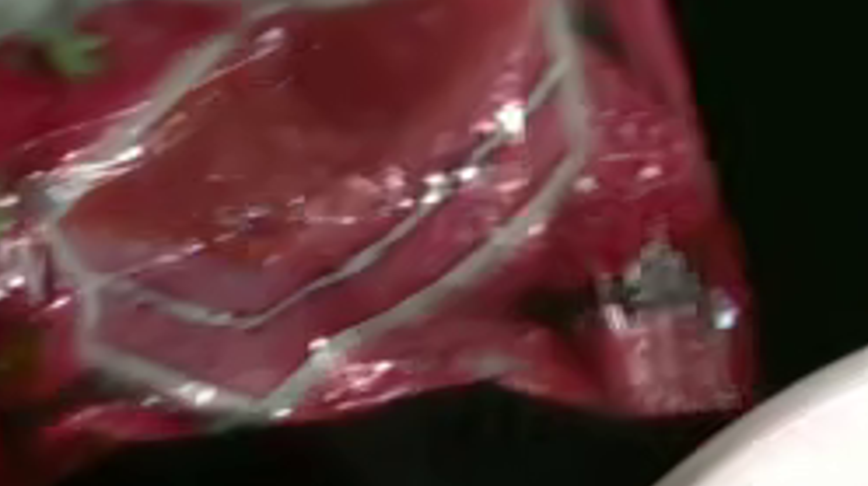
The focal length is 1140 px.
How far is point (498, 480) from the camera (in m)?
0.13
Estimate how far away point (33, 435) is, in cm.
12.5
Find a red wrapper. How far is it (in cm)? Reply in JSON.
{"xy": [173, 222], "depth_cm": 11.7}
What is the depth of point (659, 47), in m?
0.11
